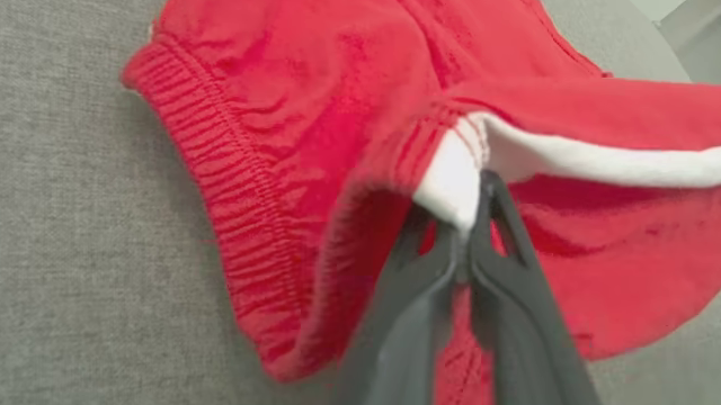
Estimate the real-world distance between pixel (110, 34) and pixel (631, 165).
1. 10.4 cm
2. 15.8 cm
2
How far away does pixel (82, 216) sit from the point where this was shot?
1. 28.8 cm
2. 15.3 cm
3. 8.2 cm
2
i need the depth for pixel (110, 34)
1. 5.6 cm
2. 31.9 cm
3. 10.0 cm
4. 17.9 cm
4
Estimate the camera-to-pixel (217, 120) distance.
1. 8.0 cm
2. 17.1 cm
2
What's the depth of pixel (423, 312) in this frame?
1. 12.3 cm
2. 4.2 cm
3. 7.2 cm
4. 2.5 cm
3
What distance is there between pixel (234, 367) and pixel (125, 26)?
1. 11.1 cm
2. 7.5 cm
1
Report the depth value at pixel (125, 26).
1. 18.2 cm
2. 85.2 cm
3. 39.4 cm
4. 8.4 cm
1
